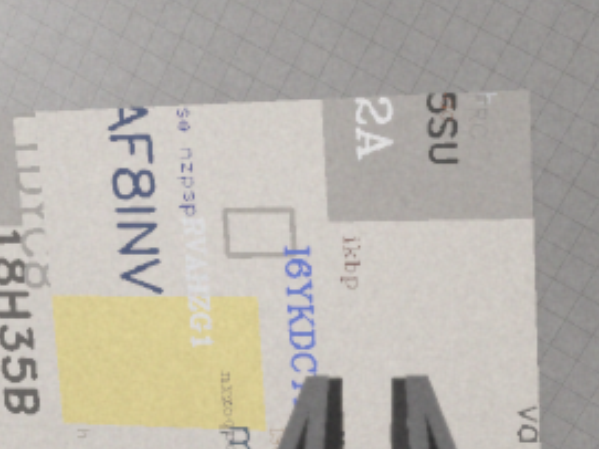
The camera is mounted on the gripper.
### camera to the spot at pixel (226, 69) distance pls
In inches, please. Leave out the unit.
9.1

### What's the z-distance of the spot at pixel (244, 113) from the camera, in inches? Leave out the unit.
9.2

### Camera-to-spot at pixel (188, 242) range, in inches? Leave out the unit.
9.6

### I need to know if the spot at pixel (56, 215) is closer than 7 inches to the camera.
no

